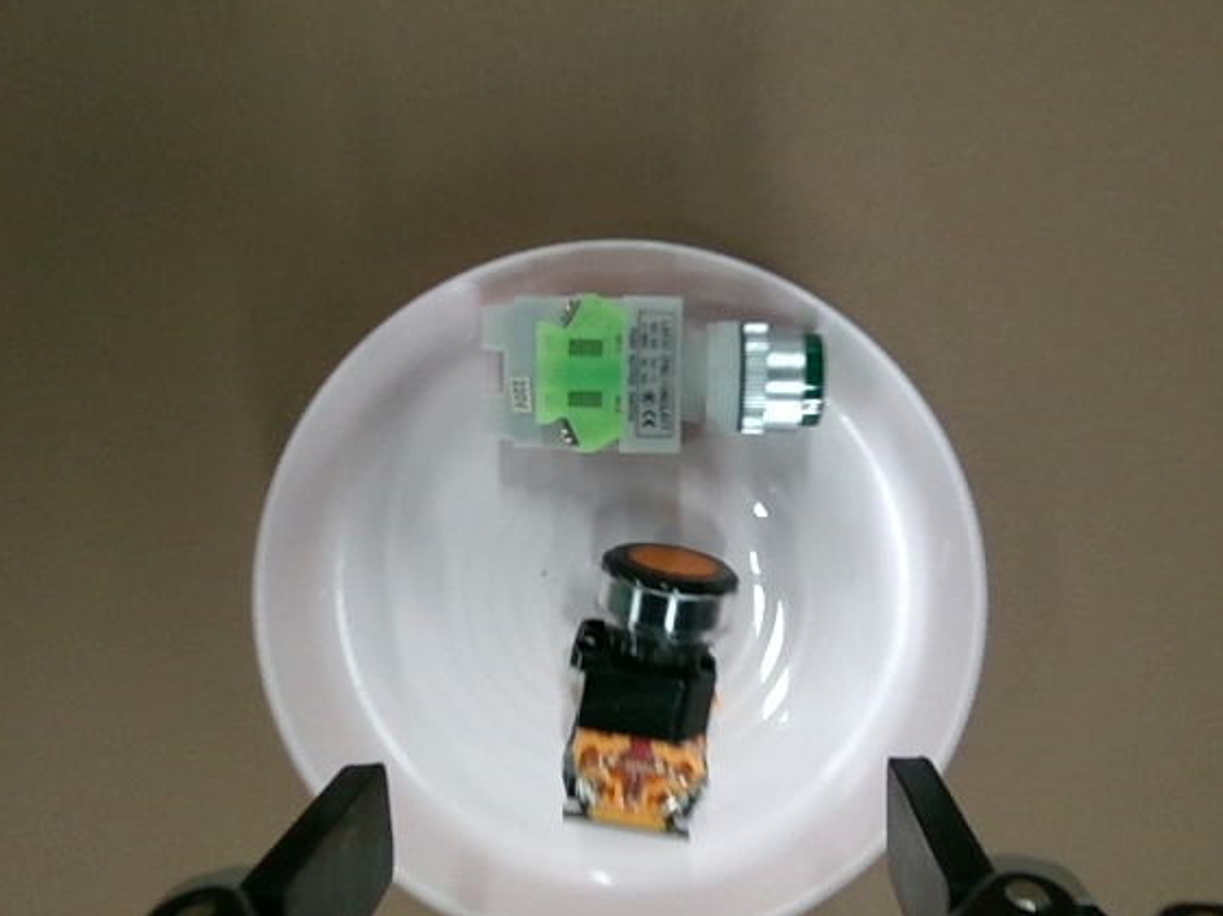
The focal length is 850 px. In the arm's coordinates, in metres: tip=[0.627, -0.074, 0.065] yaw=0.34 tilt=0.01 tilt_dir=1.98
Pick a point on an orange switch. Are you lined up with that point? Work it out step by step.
Orange switch: pixel (652, 683)
Going straight down, the gripper lands at: (649, 689)
Offset right in the image: about 0.001 m
Offset up in the image: about 0.001 m
Image right, in the arm's axes = (cos(yaw), sin(yaw)) = (cos(0.34), sin(0.34)) = (0.943, 0.333)
Image up, in the arm's axes = (-sin(yaw), cos(yaw)) = (-0.333, 0.943)
Move = offset right * image right + offset up * image up = 0.001 * (0.943, 0.333) + 0.001 * (-0.333, 0.943) = (0.001, 0.001) m
Goal = tip + move = (0.627, -0.074) + (0.001, 0.001) = (0.628, -0.073) m
Length of the move = sqrt(0.001^2 + 0.001^2) = 0.001 m
Lined up (within 0.02 m)? 0.001 < 0.02, so yes
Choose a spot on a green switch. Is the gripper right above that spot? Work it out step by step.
Green switch: pixel (646, 378)
Going straight down, the gripper lands at: (649, 689)
Offset right in the image: about 0.001 m
Offset up in the image: about 0.077 m
Image right, in the arm's axes = (cos(yaw), sin(yaw)) = (cos(0.34), sin(0.34)) = (0.943, 0.333)
Image up, in the arm's axes = (-sin(yaw), cos(yaw)) = (-0.333, 0.943)
Move = offset right * image right + offset up * image up = 0.001 * (0.943, 0.333) + 0.077 * (-0.333, 0.943) = (-0.025, 0.073) m
Goal = tip + move = (0.627, -0.074) + (-0.025, 0.073) = (0.602, -0.001) m
Length of the move = sqrt((-0.025)^2 + 0.073^2) = 0.077 m
Lined up (within 0.02 m)? 0.077 >= 0.02, so no
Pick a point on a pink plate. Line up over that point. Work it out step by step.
Pink plate: pixel (384, 596)
Going straight down, the gripper lands at: (649, 689)
Offset right in the image: about -0.073 m
Offset up in the image: about 0.018 m
Image right, in the arm's axes = (cos(yaw), sin(yaw)) = (cos(0.34), sin(0.34)) = (0.943, 0.333)
Image up, in the arm's axes = (-sin(yaw), cos(yaw)) = (-0.333, 0.943)
Move = offset right * image right + offset up * image up = -0.073 * (0.943, 0.333) + 0.018 * (-0.333, 0.943) = (-0.075, -0.007) m
Goal = tip + move = (0.627, -0.074) + (-0.075, -0.007) = (0.552, -0.081) m
Length of the move = sqrt((-0.075)^2 + (-0.007)^2) = 0.075 m
Lined up already (within 0.02 m)? 0.075 >= 0.02, so no
